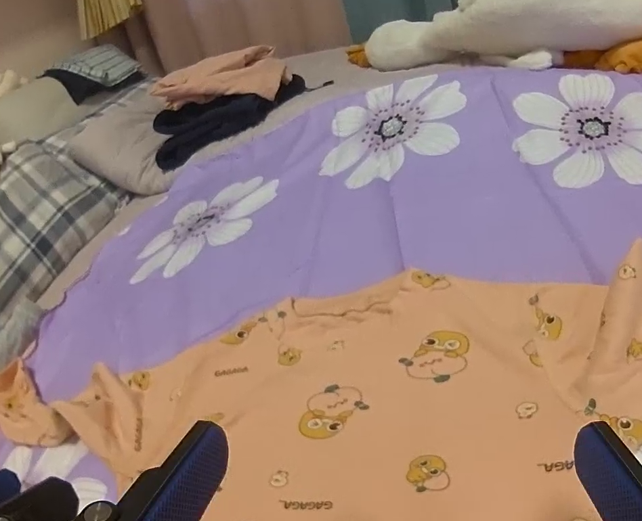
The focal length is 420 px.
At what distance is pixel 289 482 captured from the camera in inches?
8.95

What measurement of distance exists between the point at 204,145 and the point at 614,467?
0.854 meters

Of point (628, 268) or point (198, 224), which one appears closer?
point (628, 268)

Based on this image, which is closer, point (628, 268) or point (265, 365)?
point (628, 268)

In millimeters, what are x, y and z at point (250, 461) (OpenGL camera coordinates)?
(-51, -129, -250)

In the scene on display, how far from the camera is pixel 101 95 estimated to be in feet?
3.800

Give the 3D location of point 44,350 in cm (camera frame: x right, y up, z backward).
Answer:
(-38.8, -10.6, -47.6)

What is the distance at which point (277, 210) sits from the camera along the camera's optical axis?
0.569m

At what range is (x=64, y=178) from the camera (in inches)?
32.85

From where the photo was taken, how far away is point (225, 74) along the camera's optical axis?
0.760 metres

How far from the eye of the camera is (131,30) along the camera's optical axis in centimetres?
142.8

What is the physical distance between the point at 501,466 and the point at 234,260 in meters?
0.382

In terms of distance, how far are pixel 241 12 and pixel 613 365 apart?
1586 mm

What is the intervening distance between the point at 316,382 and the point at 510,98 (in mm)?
479

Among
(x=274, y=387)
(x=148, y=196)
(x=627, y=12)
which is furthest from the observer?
(x=148, y=196)

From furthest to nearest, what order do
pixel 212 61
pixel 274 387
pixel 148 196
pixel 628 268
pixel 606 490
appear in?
pixel 148 196 > pixel 212 61 > pixel 274 387 > pixel 628 268 > pixel 606 490

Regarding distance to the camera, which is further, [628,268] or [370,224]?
[370,224]

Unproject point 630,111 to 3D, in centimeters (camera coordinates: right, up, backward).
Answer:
(40.7, 22.2, -43.1)

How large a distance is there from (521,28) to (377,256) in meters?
0.501

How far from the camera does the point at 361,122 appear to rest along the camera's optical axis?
25.08 inches

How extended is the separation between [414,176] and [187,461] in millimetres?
458

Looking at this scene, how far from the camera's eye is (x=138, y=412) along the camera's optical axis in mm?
313

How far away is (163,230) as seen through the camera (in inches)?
26.82
